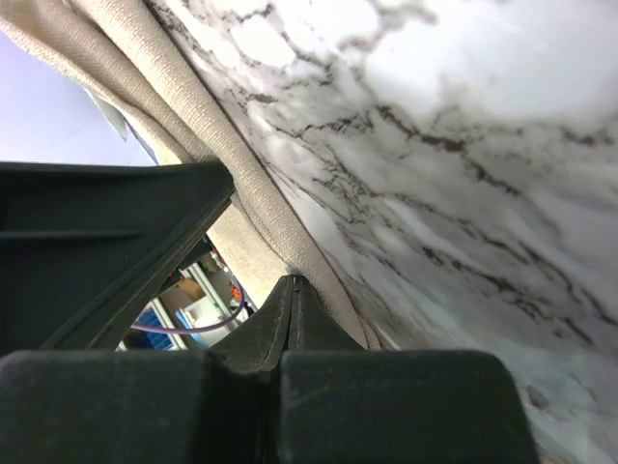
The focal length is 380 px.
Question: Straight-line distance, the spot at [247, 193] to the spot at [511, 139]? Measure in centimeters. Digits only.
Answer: 9.8

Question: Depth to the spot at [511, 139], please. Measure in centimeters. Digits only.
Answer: 4.1

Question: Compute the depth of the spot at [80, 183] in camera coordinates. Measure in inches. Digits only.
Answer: 5.0

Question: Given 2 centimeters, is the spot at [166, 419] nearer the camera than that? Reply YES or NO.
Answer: NO

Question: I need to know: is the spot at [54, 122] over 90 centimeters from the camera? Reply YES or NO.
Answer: NO

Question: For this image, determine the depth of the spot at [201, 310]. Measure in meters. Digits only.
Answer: 2.485

